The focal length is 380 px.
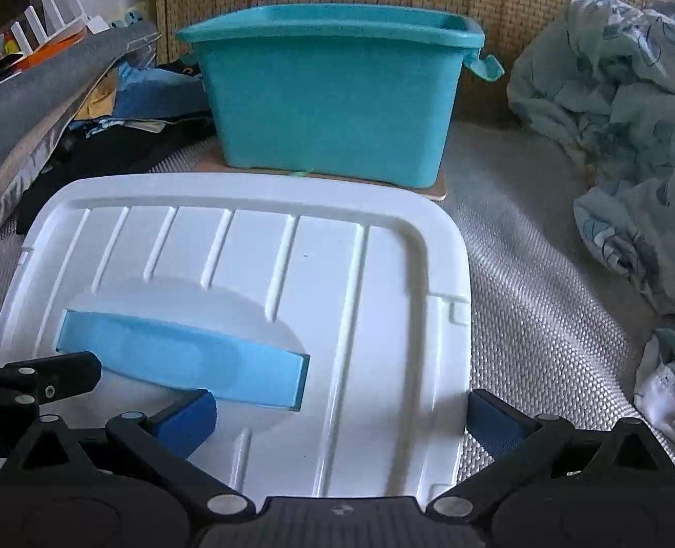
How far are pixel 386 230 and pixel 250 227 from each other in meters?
0.06

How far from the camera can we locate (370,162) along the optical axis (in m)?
0.33

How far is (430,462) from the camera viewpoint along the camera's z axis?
116mm

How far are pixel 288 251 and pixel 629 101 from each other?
352 millimetres

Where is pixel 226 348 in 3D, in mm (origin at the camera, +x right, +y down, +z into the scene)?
(-42, 28, 139)

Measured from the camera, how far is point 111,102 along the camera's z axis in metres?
0.38

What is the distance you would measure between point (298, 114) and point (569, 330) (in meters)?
0.27

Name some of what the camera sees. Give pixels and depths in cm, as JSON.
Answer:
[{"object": "crumpled floral blanket", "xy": [646, 155], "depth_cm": 27.0}, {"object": "thin board", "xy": [436, 189], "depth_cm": 34.1}]

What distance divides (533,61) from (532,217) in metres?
0.23

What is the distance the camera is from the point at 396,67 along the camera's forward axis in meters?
0.26

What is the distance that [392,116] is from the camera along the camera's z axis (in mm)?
292

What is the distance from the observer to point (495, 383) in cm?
19.4

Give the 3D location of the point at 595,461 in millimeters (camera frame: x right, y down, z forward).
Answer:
(54, 38, 59)

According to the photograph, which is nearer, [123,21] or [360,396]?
[360,396]

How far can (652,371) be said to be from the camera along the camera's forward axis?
0.587 feet

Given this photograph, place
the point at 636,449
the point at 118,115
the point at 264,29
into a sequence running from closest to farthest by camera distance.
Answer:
1. the point at 636,449
2. the point at 264,29
3. the point at 118,115

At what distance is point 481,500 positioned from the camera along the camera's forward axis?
0.05m

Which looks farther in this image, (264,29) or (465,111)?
(465,111)
